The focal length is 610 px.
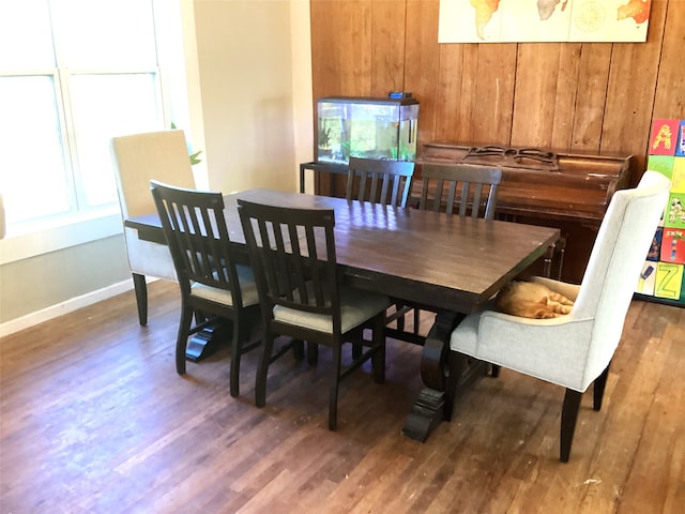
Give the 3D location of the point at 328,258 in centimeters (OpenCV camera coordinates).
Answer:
(-5, 1, 221)

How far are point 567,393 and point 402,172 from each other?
1436 millimetres

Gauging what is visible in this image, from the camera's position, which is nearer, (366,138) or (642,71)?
(642,71)

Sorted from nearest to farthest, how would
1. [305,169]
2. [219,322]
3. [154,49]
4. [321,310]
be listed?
[321,310] → [219,322] → [154,49] → [305,169]

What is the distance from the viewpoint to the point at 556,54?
380 cm

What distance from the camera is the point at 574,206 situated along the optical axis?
3420 millimetres

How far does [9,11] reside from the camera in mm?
3254

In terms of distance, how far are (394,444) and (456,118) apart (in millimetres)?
2641

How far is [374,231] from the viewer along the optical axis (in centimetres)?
270

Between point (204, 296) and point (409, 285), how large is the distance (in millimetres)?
1058

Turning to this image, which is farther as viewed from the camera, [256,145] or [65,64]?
[256,145]

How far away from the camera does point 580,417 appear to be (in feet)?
8.32

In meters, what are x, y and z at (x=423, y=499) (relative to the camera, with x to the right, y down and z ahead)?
(0.27, 0.82, 2.05)

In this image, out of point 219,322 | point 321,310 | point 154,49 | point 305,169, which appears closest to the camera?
point 321,310

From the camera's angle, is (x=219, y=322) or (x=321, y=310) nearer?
(x=321, y=310)

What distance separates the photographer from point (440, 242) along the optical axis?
2.53 metres

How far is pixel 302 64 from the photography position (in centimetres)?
484

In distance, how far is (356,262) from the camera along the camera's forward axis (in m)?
2.29

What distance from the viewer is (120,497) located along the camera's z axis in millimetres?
2080

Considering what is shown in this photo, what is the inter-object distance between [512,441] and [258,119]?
316 cm

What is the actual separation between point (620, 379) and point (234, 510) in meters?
1.88

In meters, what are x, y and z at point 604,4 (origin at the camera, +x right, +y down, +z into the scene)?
(1.55, -1.49, 3.58)

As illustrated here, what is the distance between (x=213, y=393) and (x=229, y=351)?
40cm
